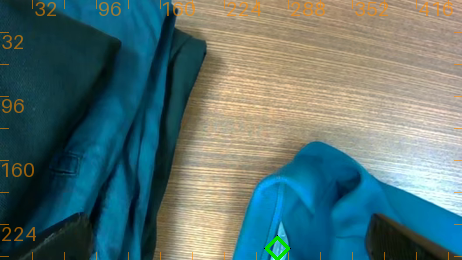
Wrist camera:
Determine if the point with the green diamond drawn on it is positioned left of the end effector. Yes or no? No
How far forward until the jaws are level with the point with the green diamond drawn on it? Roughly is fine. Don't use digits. Four inches
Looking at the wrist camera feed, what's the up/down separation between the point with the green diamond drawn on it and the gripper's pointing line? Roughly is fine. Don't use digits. Down six inches
